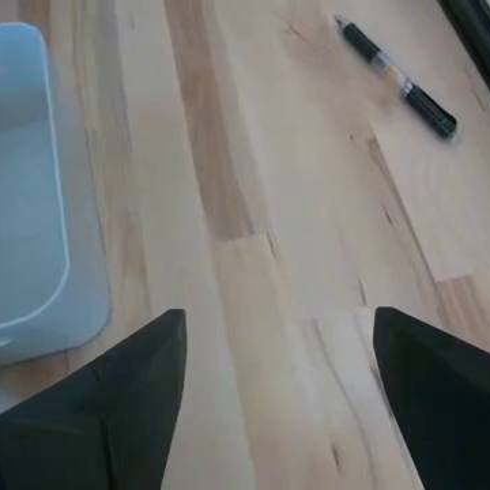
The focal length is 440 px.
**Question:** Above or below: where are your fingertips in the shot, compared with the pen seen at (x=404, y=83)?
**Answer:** below

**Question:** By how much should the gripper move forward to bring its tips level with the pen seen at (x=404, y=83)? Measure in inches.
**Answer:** 10.2 inches

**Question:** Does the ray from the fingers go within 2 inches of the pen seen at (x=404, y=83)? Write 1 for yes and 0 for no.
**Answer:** 0

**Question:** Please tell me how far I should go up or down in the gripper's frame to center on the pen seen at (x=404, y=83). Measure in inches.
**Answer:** 2.2 inches up

